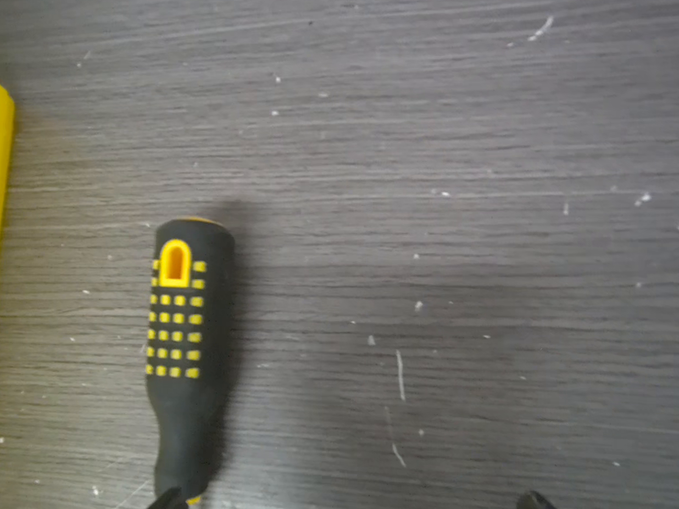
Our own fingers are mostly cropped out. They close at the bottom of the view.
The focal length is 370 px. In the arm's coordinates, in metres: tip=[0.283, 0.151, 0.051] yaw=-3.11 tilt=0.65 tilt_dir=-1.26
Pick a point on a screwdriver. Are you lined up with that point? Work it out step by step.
Screwdriver: at (189, 317)
Where the gripper would land if lowered straight down: (378, 463)
Error right in the picture ≈ -0.059 m
Error up in the picture ≈ 0.048 m
Picture right, in the arm's axes = (cos(yaw), sin(yaw)) = (cos(-3.11), sin(-3.11)) = (-1.000, -0.032)
Picture up, in the arm's axes = (-sin(yaw), cos(yaw)) = (0.032, -1.000)
Move = error right × picture right + error up × picture up = -0.059 × (-1.000, -0.032) + 0.048 × (0.032, -1.000) = (0.061, -0.046) m
Target = tip + move = (0.283, 0.151) + (0.061, -0.046) = (0.344, 0.105) m
Length of the move = √(0.061² + (-0.046)²) = 0.076 m
Lined up (within 0.02 m)? 0.076 ≥ 0.02, so no
